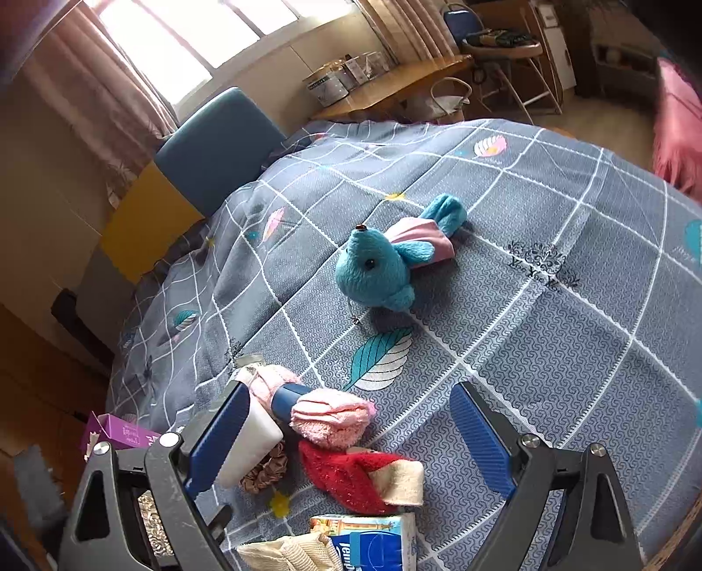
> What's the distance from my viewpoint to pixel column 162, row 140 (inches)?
26.8 in
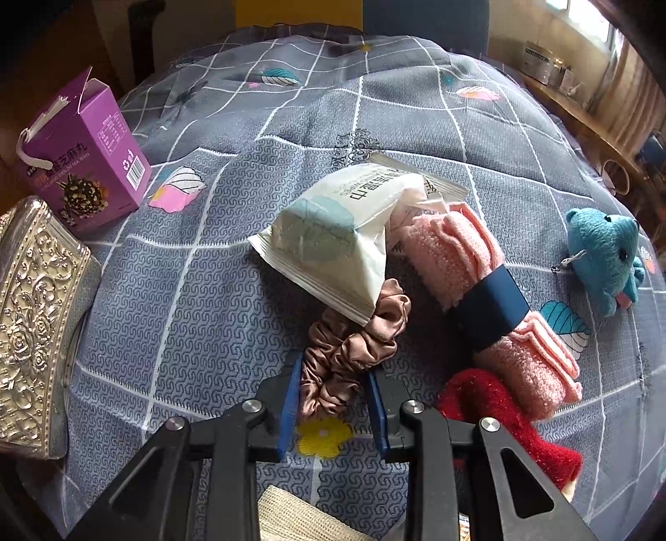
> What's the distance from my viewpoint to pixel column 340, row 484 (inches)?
3.8 in
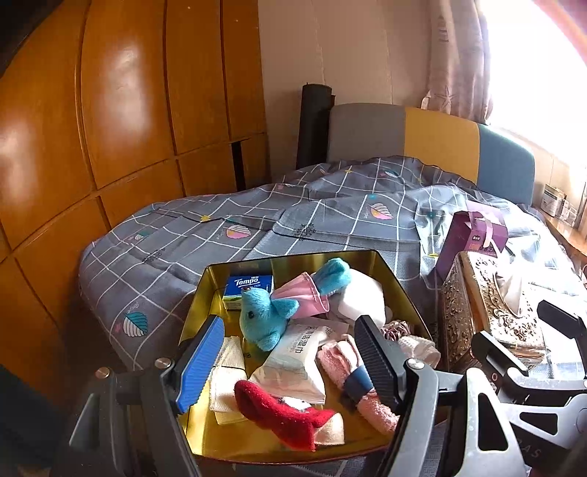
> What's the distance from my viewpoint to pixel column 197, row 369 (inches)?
3.0 in
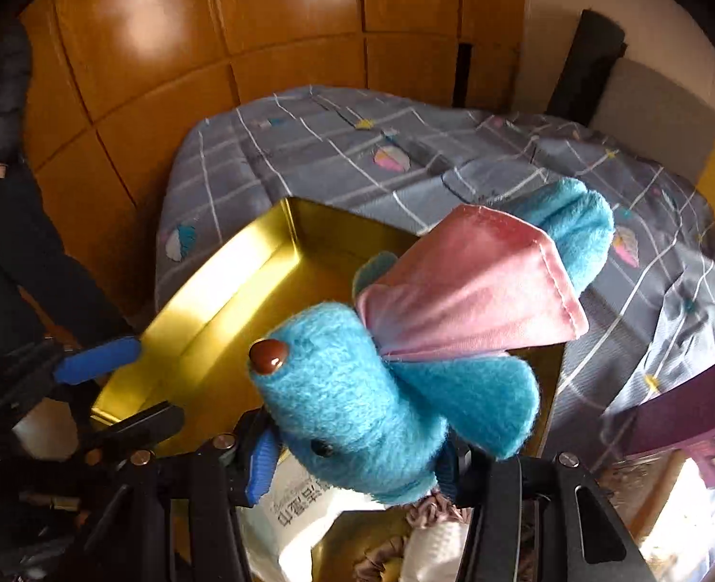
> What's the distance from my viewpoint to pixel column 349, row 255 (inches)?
11.3 in
